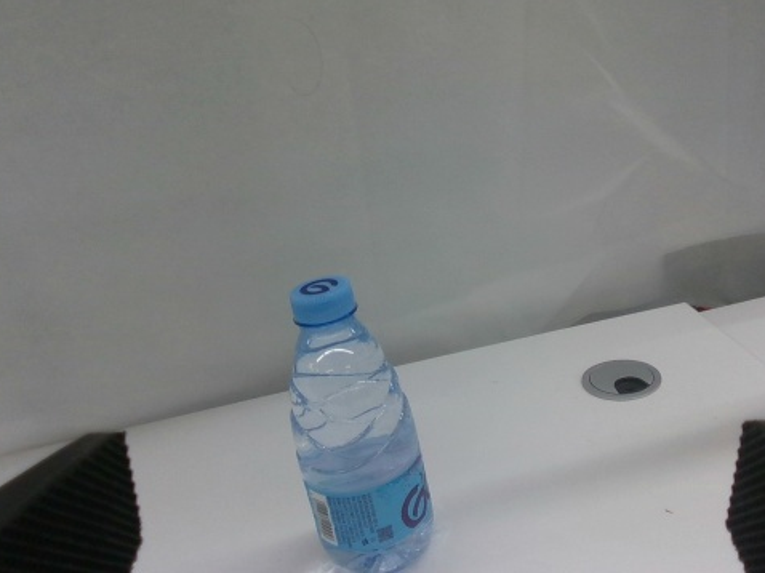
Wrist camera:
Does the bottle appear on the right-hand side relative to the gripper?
No
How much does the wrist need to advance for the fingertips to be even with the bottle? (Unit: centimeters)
Roughly 22.4cm
